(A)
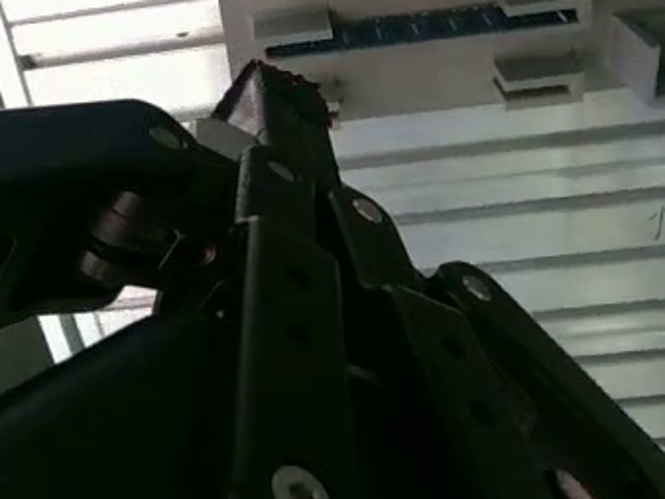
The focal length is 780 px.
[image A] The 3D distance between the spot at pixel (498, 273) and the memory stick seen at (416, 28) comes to 6.8 inches.
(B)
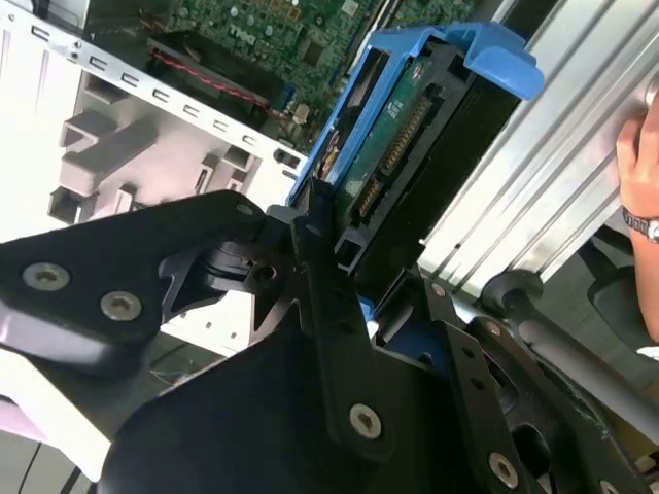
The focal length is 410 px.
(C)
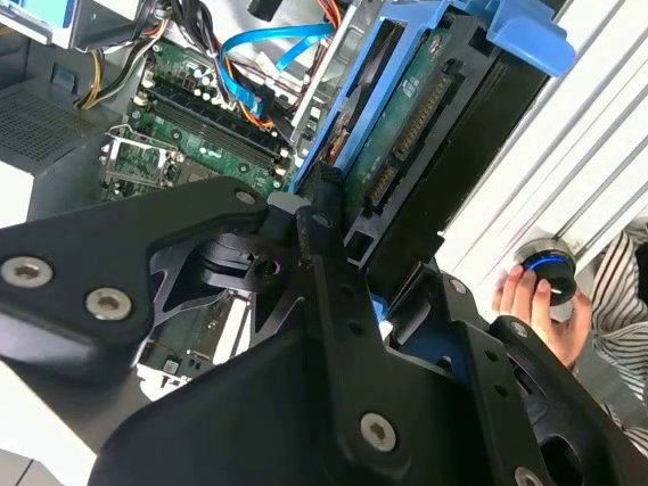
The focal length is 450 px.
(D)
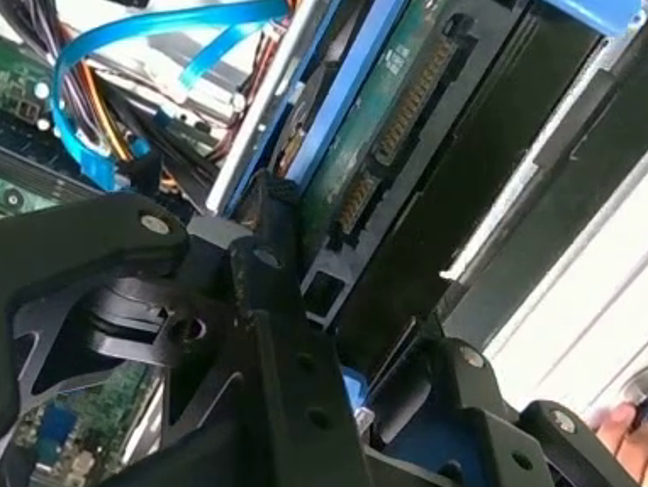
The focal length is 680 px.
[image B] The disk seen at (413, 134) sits 4.6 inches from the camera.
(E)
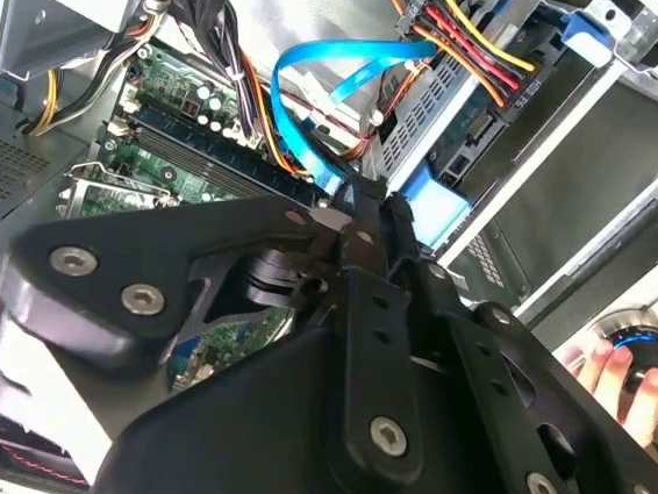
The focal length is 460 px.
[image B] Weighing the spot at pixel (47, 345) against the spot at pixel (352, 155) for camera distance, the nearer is the spot at pixel (47, 345).
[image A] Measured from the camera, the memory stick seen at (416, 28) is 13.7 inches away.
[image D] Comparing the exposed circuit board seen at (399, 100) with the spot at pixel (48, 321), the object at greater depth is the exposed circuit board seen at (399, 100).
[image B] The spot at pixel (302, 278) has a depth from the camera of 3.7 inches.
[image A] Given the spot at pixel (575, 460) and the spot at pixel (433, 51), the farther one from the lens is the spot at pixel (433, 51).
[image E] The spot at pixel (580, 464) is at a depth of 3.5 inches.
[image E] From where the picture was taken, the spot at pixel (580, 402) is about 3.8 inches away.
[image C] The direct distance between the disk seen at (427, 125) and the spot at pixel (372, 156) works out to 1.0 inches.
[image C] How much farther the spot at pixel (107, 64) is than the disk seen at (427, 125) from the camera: 12.8 inches.
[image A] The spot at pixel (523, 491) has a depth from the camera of 3.2 inches.
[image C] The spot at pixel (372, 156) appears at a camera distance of 5.4 inches.
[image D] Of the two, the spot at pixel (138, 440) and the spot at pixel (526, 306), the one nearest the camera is the spot at pixel (138, 440).
